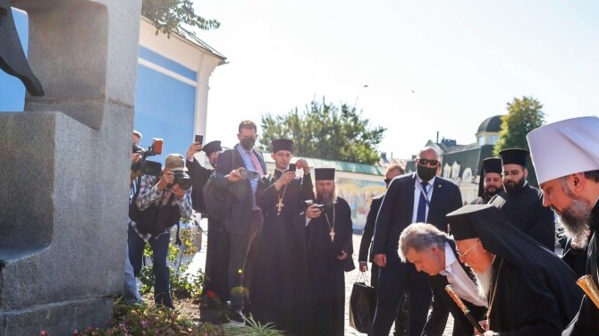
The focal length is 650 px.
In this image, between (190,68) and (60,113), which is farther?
(190,68)

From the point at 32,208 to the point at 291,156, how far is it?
14.4 ft

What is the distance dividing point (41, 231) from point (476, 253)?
2880 mm

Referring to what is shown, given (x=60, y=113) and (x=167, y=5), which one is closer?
(x=60, y=113)

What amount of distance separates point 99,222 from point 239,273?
340 cm

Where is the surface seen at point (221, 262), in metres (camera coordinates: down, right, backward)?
(1.23, -1.03, -8.44)

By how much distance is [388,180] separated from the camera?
9946 mm

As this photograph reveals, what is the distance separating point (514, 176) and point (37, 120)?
5193 millimetres

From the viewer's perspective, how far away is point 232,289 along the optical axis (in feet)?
26.3

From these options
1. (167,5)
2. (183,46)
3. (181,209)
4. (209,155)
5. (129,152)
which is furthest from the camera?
(183,46)

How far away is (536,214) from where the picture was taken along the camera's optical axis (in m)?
7.21

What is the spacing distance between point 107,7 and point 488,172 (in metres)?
5.13

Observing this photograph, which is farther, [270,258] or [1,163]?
[270,258]

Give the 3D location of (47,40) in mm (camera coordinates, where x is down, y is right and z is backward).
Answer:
(-1011, -1998, -5034)

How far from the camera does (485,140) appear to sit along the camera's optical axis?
233ft

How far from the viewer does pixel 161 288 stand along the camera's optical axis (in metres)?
7.11

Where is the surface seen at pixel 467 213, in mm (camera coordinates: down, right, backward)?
(262, 967, -3817)

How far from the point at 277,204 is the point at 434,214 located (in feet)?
6.07

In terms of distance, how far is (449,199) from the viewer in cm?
726

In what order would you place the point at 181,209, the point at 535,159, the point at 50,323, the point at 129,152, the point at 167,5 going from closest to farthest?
1. the point at 535,159
2. the point at 50,323
3. the point at 129,152
4. the point at 181,209
5. the point at 167,5

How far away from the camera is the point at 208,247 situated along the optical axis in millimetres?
8627

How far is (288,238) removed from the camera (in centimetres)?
782

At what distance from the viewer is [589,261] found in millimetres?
3156
